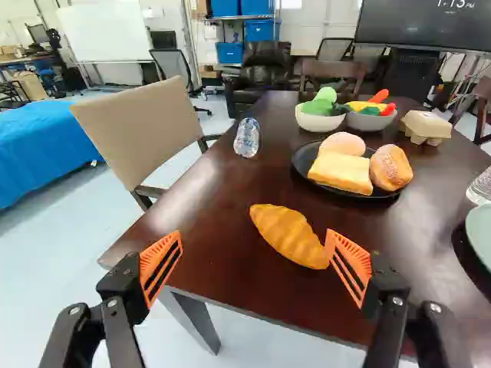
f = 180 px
To stretch a string straight from the camera to one object, which needs the shorter string, the croissant located at (284, 226) or the bottle located at (246, 142)?
the croissant
First claim: the bottle located at (246, 142) is closer to the camera than the croissant located at (284, 226). Second claim: the croissant located at (284, 226) is closer to the camera than the bottle located at (246, 142). Which should be accepted, the first claim or the second claim?
the second claim
